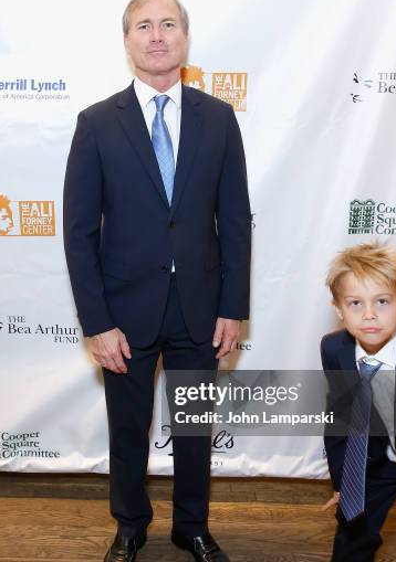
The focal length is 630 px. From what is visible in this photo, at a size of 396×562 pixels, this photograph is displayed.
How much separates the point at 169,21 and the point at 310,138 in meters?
0.71

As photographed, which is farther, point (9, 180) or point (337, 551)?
point (9, 180)

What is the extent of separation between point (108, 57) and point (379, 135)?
0.98 metres

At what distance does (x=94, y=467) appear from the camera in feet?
8.24

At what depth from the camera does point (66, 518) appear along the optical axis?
7.38 feet

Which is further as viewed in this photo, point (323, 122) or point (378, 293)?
point (323, 122)

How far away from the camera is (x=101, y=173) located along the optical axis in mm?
1738

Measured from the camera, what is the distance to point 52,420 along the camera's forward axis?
98.2 inches

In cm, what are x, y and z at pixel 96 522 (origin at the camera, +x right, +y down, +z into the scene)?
(-36, 86, 222)

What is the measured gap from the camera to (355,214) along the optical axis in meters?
2.28

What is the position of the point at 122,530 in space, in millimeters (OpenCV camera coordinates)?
(-241, 796, 1986)

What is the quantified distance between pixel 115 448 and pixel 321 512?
851 mm

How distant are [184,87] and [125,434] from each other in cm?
105

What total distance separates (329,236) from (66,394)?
3.87ft

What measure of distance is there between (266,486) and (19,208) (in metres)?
1.45

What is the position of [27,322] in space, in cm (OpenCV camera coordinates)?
(-65, 16, 240)

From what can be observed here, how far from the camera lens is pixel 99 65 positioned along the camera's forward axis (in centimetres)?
219

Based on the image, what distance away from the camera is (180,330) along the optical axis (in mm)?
1839

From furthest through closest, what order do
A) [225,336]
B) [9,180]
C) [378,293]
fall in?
1. [9,180]
2. [225,336]
3. [378,293]

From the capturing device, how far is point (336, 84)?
7.15 feet

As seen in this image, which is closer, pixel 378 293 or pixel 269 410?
pixel 378 293

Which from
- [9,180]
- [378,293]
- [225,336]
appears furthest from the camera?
[9,180]

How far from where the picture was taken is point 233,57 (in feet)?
7.12
